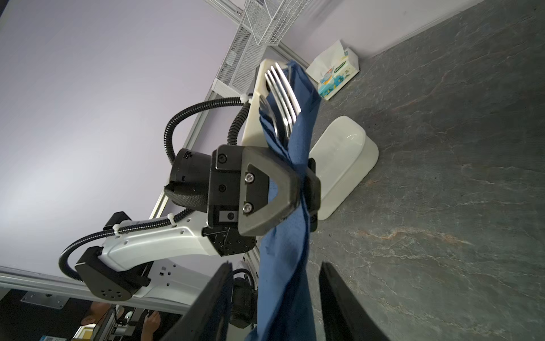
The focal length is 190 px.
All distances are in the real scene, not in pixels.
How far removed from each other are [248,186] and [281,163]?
1.75 inches

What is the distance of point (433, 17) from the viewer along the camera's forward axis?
436 mm

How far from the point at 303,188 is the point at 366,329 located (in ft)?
0.180

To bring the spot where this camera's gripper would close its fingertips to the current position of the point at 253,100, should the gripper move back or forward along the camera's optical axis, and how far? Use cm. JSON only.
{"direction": "forward", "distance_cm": 7.4}

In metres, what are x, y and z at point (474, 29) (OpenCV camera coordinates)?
(0.362, -0.230, 0.348)

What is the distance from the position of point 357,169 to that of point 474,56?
0.262 m

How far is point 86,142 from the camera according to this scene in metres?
0.612

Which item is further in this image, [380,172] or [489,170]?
[380,172]

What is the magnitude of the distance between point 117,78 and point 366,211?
824mm

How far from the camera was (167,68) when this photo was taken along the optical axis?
2.202ft

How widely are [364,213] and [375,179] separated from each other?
0.231 ft

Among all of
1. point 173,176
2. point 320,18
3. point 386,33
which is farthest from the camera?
point 320,18

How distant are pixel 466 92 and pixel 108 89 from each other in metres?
0.921

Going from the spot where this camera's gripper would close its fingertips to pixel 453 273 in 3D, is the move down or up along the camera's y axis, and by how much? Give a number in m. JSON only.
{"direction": "down", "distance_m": 0.082}

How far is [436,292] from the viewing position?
0.253m

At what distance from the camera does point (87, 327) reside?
2.258 feet

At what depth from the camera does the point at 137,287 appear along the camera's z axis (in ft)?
1.141

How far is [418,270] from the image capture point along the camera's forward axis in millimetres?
279

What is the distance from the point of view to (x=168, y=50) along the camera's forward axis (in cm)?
66.9

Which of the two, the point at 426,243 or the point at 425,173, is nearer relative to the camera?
the point at 426,243

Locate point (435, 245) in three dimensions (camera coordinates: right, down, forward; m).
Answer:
(0.228, 0.109, 0.273)

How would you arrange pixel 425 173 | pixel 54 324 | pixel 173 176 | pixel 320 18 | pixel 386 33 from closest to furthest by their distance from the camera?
pixel 173 176
pixel 425 173
pixel 386 33
pixel 320 18
pixel 54 324

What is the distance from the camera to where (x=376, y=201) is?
15.03 inches

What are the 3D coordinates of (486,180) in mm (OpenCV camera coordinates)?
(279, 21, 253)

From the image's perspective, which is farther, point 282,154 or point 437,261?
point 437,261

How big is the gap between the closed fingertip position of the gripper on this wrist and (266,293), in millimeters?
29

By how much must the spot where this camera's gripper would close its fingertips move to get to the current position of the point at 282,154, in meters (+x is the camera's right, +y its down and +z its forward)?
(0.005, -0.056, 0.026)
